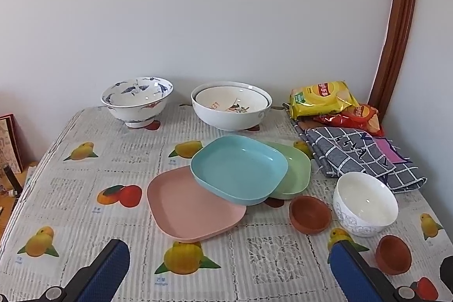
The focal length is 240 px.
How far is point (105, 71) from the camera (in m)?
0.576
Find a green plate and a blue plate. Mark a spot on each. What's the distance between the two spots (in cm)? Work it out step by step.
Green plate: at (296, 181), depth: about 44.5 cm
Blue plate: at (242, 170), depth: about 40.8 cm
Gap across the image: about 10.7 cm
Depth gap = 44.5 - 40.8 = 3.7 cm
Straight-line distance = sqrt(gap across the image^2 + depth gap^2) = sqrt(10.7^2 + 3.7^2) = 11.3 cm
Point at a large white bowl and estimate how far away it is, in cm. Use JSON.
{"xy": [226, 120], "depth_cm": 50.9}
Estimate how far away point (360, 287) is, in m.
0.078
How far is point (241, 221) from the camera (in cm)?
37.1
